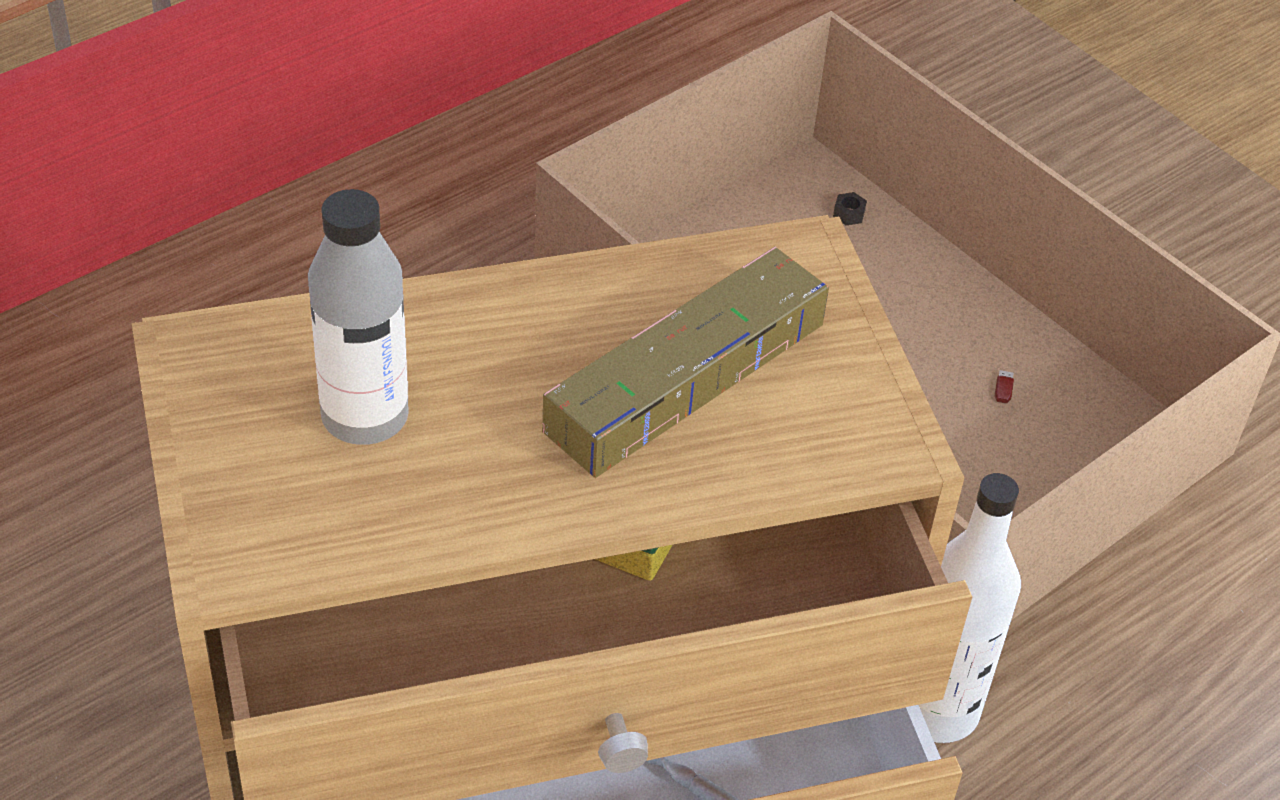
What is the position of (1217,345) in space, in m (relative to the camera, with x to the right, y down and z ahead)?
(0.550, -0.052, 1.973)

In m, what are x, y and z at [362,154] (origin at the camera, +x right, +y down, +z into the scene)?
(-0.303, -0.268, 2.264)

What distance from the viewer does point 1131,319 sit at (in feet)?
6.726

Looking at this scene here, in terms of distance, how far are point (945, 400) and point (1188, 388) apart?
0.775ft

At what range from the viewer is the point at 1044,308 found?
214.6 cm

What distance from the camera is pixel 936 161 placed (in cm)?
217.0

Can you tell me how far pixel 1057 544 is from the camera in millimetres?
1845

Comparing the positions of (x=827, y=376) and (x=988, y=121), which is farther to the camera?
(x=988, y=121)

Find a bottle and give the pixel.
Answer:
(358,323)

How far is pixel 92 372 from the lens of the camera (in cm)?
203.1

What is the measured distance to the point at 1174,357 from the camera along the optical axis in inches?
79.82

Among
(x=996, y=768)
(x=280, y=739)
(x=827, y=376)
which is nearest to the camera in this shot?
(x=280, y=739)

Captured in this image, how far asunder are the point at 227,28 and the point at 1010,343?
2.774 ft

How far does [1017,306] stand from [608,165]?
1.481 ft

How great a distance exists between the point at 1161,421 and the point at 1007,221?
0.368m

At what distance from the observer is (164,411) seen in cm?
119.3

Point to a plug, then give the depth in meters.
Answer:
[1004, 387], 2.064 meters

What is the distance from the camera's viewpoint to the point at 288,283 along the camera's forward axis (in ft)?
6.976

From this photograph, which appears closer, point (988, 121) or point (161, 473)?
point (161, 473)
